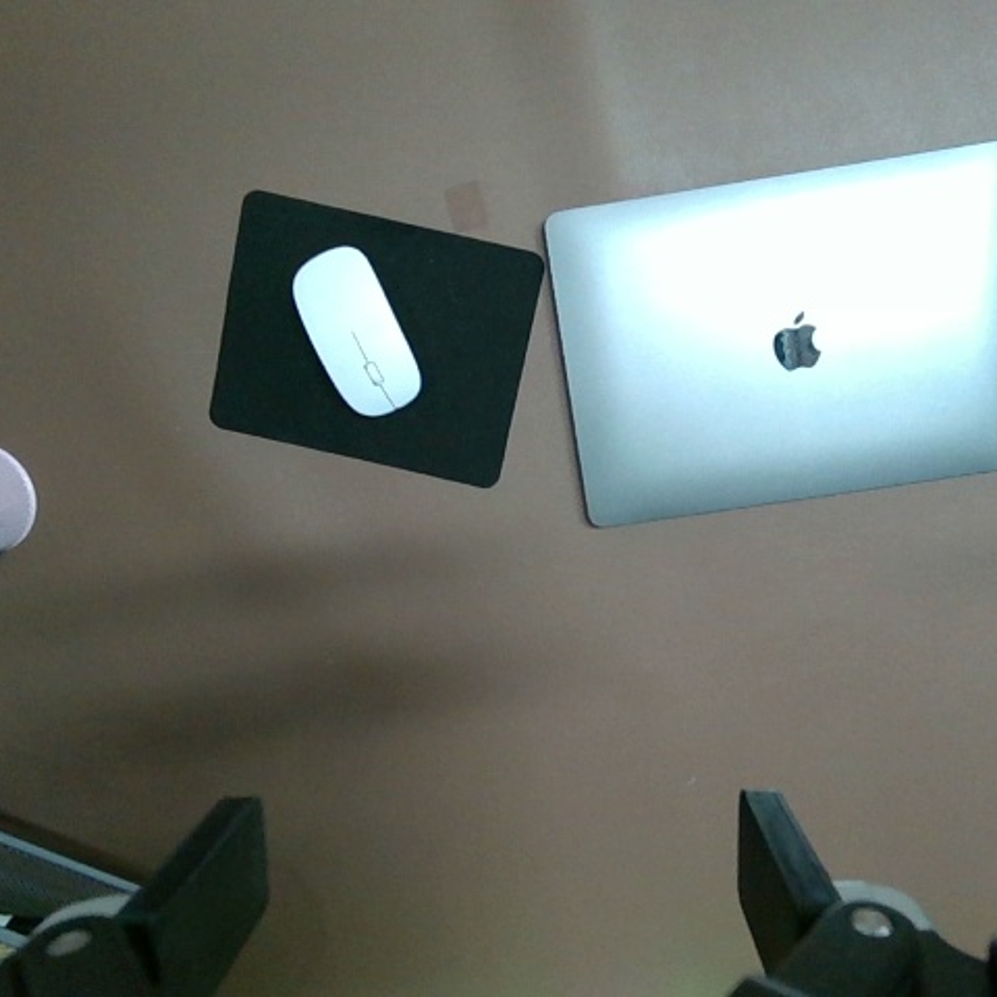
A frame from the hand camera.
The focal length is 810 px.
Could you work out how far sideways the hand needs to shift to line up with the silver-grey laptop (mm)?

right 174

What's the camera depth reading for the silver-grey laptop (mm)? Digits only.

527

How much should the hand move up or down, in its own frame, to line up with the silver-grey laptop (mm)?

up 144

